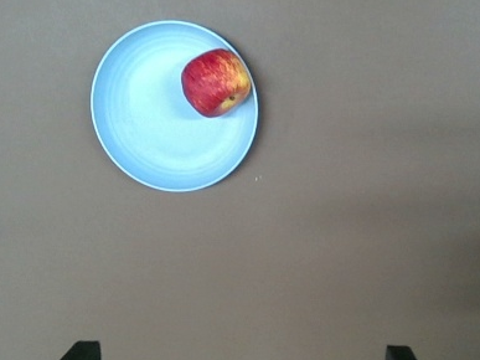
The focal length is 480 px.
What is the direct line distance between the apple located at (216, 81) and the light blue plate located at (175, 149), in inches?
4.9 inches.

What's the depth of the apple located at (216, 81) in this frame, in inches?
19.8 inches.

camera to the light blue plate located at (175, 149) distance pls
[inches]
23.2 inches.

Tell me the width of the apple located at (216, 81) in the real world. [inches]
2.8 inches.

